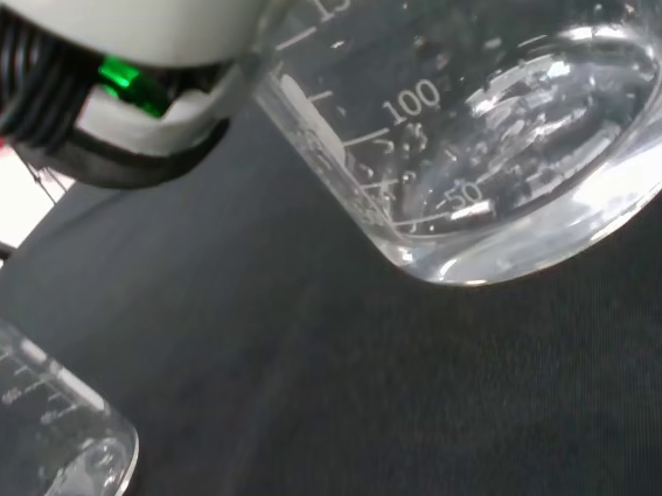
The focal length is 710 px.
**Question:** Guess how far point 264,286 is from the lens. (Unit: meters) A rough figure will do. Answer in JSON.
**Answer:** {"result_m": 0.30}

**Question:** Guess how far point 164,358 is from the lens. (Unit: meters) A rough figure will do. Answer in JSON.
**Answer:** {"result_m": 0.31}

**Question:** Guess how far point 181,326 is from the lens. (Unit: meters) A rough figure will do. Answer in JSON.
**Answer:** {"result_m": 0.32}

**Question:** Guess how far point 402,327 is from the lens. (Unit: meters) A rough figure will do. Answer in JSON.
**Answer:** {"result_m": 0.22}

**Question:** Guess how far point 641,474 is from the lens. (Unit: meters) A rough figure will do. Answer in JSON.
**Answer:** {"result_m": 0.14}

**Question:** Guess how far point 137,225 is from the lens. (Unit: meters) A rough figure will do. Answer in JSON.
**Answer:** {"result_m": 0.49}

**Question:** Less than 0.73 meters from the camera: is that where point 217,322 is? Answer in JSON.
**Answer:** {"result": true}

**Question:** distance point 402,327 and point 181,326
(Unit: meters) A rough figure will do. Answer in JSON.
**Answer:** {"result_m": 0.14}

